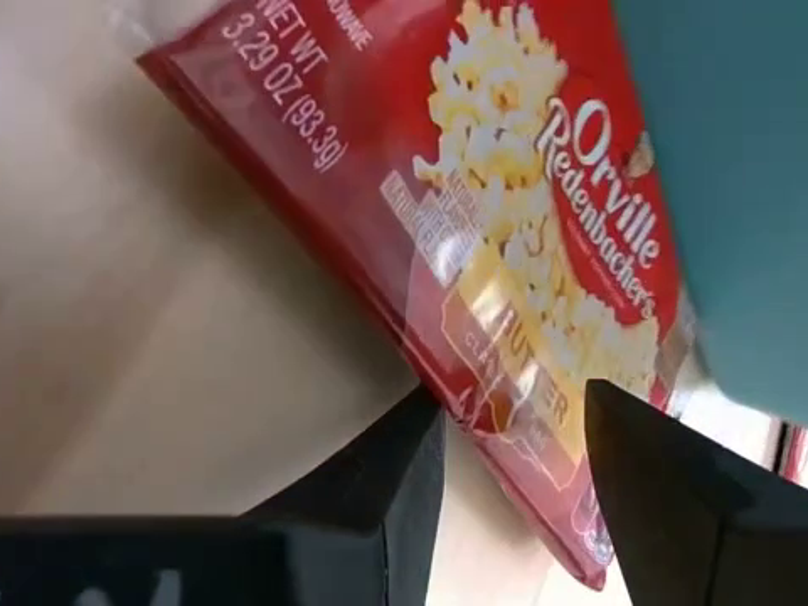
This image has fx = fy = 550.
The lateral correction needed for the popcorn bag at (426, 123) is to the left.
Measured from the camera, the popcorn bag at (426, 123) is 3.5 inches away.
For the jaws to point directly at the popcorn bag at (426, 123), the camera frame direction is up.
